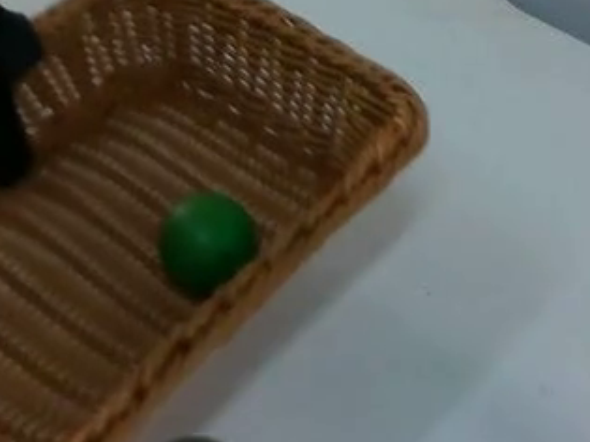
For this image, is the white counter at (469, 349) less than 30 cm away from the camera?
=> No
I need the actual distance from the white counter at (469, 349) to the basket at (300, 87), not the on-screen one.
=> 16.2 cm
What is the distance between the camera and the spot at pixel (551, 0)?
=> 79.7 cm
